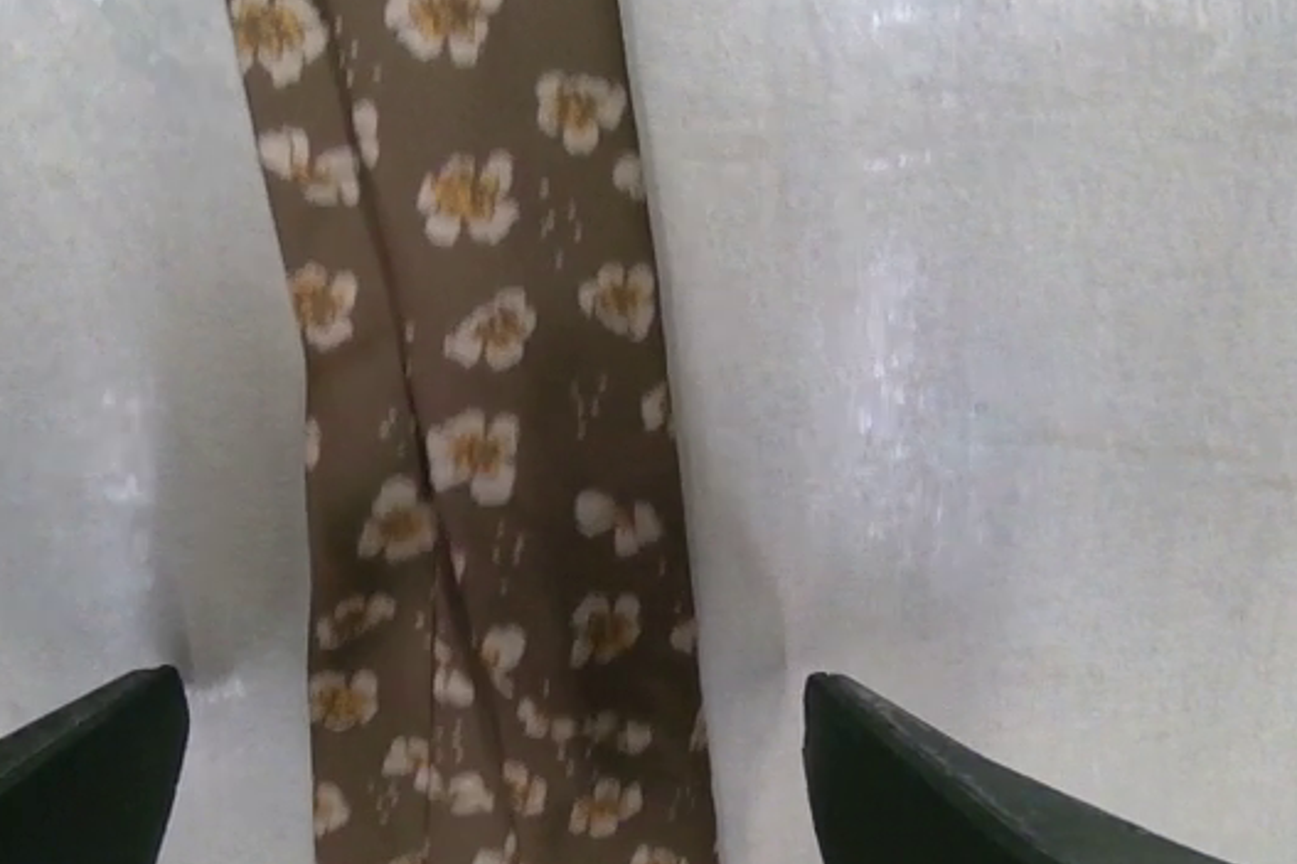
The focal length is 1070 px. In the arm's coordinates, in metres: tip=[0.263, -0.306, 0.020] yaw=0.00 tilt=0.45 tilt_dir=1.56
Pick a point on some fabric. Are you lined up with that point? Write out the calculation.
Fabric: pixel (510, 759)
Where the gripper would land: (490, 689)
Error right in the picture ~ 0.002 m
Error up in the picture ~ -0.012 m
Picture right, in the arm's axes = (cos(yaw), sin(yaw)) = (cos(0.00), sin(0.00)) = (1.000, 0.000)
Picture up, in the arm's axes = (-sin(yaw), cos(yaw)) = (0.000, 1.000)
Move = error right * picture right + error up * picture up = 0.002 * (1.000, 0.000) + (-0.012) * (0.000, 1.000) = (0.002, -0.012) m
Goal = tip + move = (0.263, -0.306) + (0.002, -0.012) = (0.265, -0.318) m
Distance to move = sqrt(0.002**2 + (-0.012)**2) = 0.012 m
Lined up (within 0.02 m)? 0.012 < 0.02, so yes
